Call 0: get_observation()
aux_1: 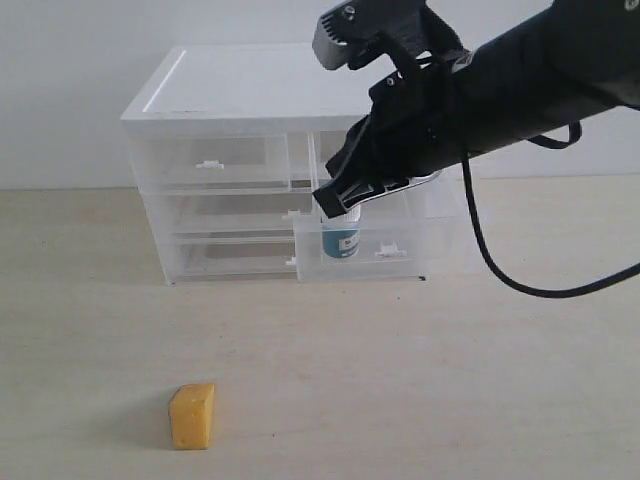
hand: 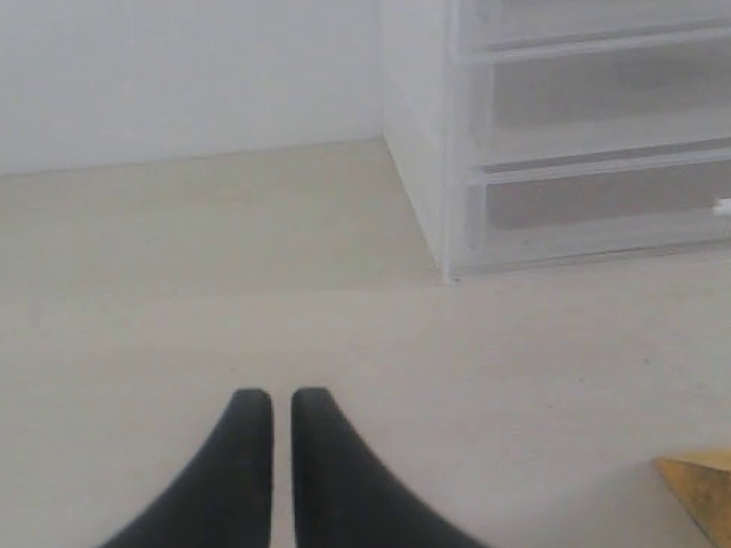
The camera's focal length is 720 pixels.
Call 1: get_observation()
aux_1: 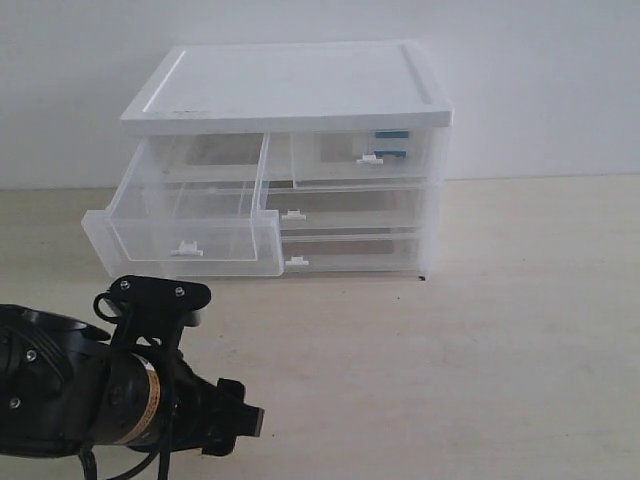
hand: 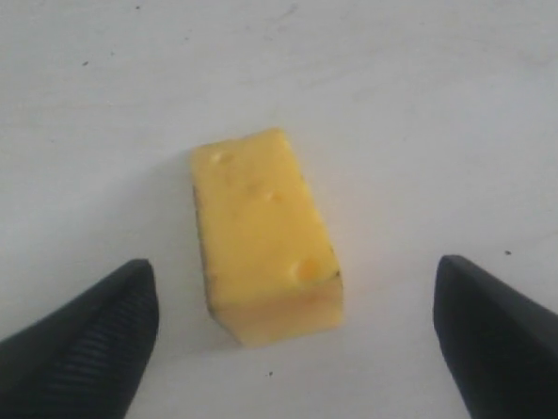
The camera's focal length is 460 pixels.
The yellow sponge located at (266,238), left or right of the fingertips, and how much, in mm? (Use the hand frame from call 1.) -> 10 to the left
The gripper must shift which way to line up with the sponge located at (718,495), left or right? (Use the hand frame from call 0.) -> right
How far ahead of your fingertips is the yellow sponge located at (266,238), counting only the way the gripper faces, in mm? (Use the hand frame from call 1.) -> 9
